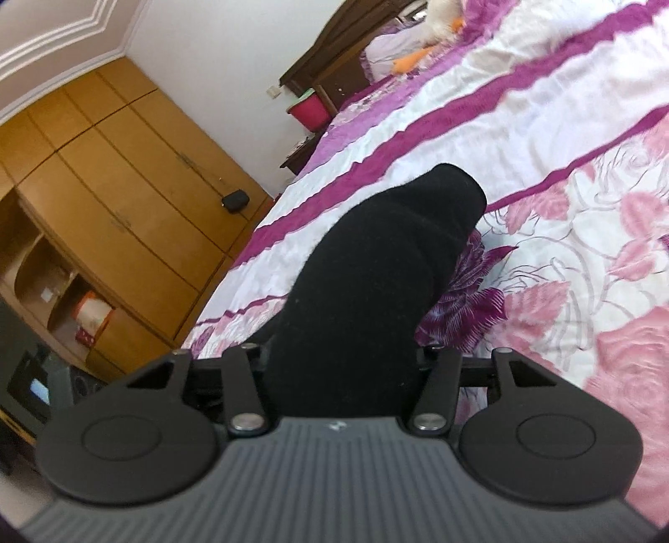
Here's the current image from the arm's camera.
closer to camera: point 481,55 or the pink bin at 309,109?
point 481,55
Estimate the real-world distance between the tall wooden wardrobe at 104,175 and point 129,130. [m]
0.50 meters
From this vantage point, how far off is the dark wooden headboard at 334,54? [m]
1.77 meters
